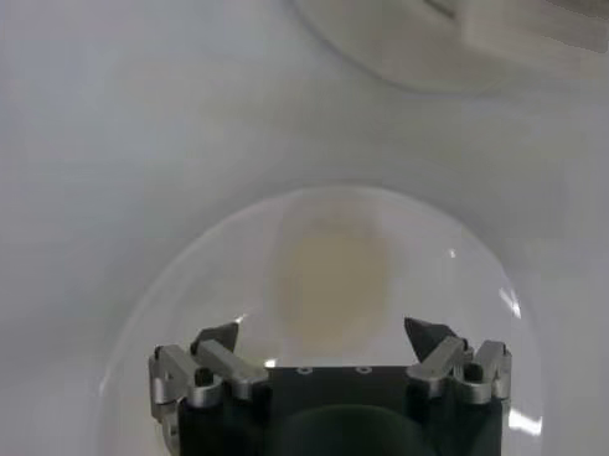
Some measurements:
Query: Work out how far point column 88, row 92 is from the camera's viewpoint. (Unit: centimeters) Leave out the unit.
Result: 25.4
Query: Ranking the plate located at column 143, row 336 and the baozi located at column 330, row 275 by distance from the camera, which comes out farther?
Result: baozi
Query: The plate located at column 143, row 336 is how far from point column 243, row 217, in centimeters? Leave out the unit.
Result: 9.1
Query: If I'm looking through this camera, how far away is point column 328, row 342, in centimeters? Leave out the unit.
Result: 28.2
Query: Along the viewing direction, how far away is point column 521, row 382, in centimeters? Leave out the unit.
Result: 30.1
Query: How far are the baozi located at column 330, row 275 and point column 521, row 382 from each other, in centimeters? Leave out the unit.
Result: 16.8
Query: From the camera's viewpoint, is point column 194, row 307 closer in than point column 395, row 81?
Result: yes
